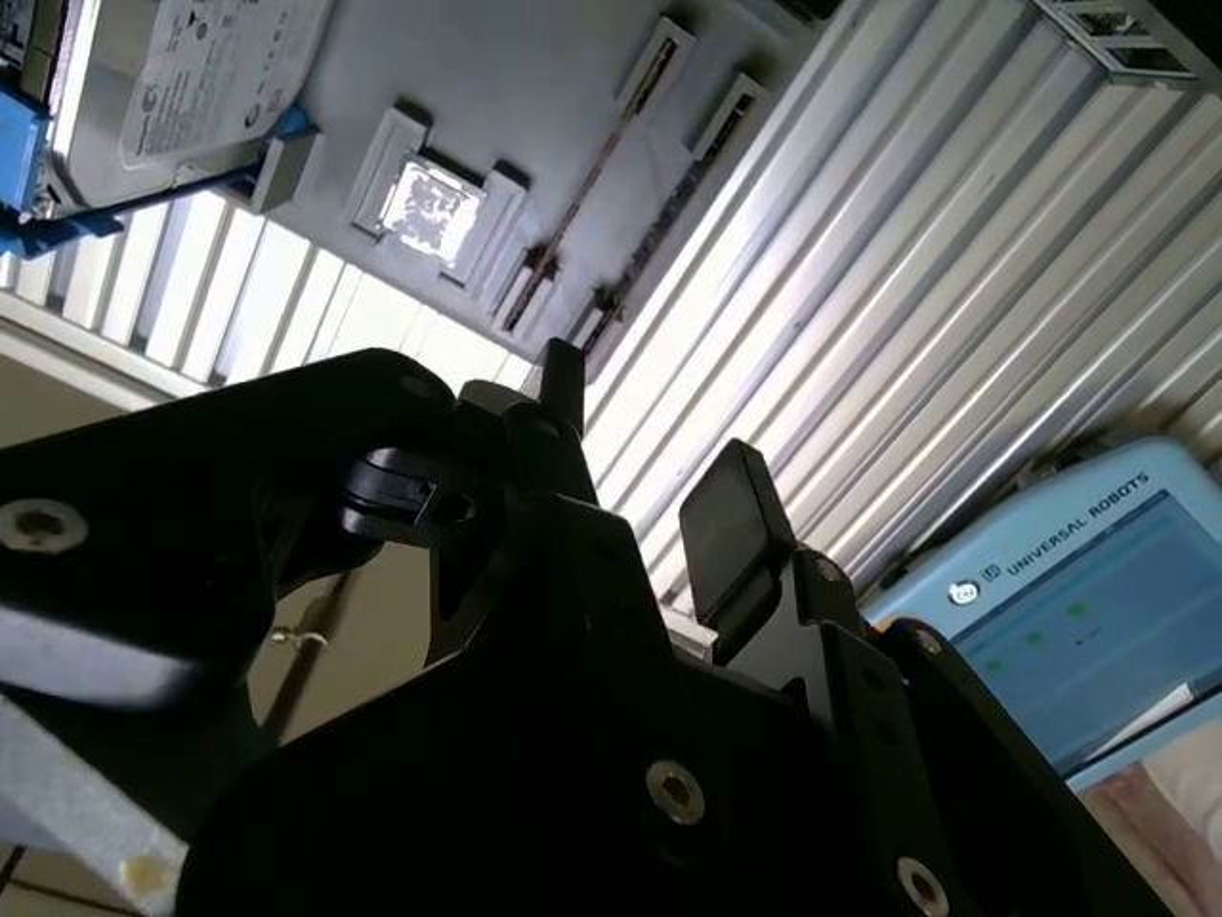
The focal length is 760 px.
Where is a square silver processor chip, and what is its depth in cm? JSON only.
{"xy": [430, 211], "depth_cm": 32.5}
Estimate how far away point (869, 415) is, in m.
0.394
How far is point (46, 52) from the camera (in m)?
0.175
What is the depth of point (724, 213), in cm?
34.2
